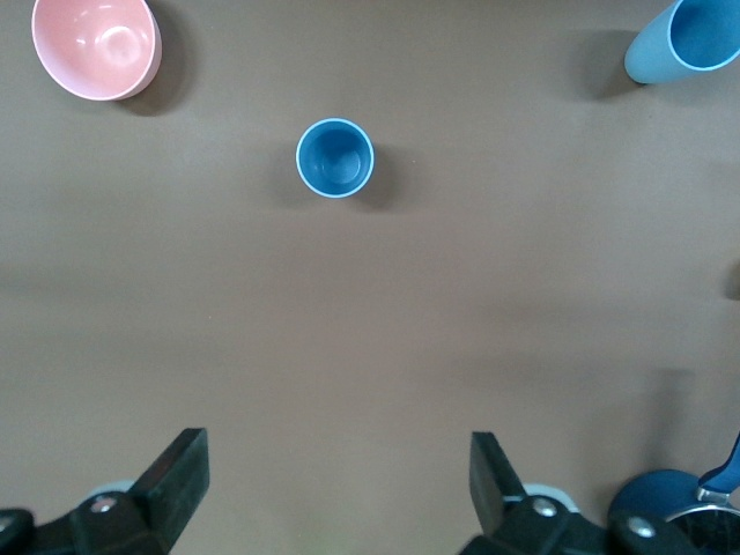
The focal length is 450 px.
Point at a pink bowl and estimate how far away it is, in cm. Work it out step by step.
Location: (96, 47)
Edges: (36, 50), (161, 50)
Span in pixels = 161 - 36 = 125 px
Real span ~ 13.3 cm
Depth = focal length * real span / span in pixels = 450 * 13.3 / 125 = 47.9 cm
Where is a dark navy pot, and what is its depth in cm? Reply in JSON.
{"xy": [671, 510], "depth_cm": 55.3}
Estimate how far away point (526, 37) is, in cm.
52.3
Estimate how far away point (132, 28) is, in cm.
52.1
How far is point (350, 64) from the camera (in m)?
0.534
